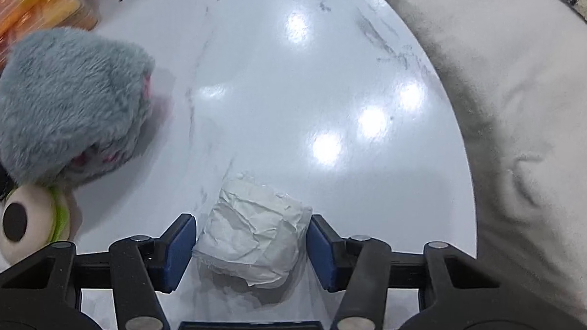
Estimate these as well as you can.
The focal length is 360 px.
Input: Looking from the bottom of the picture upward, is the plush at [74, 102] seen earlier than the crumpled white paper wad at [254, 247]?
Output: no
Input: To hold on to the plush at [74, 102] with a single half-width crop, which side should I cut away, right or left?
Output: right
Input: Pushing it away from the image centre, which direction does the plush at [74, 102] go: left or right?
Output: left
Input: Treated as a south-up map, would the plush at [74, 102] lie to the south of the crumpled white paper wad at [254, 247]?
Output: yes
